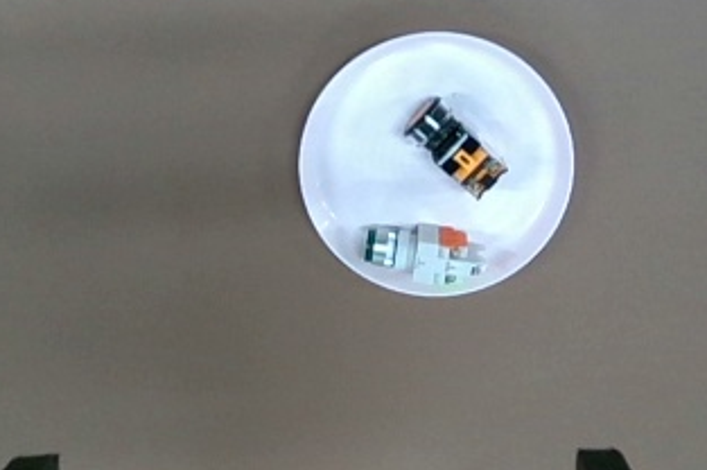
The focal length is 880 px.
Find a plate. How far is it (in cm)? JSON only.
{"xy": [362, 175], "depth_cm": 60.5}
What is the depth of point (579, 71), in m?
0.58
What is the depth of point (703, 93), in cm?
58.6
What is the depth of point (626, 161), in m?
0.60
